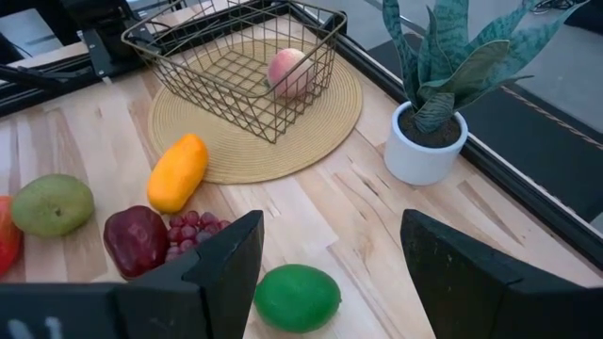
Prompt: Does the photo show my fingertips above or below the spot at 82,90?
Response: below

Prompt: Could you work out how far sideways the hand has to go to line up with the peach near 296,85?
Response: 23 mm to the left

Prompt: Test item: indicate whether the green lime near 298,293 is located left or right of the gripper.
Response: left

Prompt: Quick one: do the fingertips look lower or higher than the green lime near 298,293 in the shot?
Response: higher

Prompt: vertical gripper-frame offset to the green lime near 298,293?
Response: 154 mm down

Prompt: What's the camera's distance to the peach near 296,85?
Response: about 459 mm

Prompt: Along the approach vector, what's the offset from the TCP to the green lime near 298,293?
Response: about 135 mm

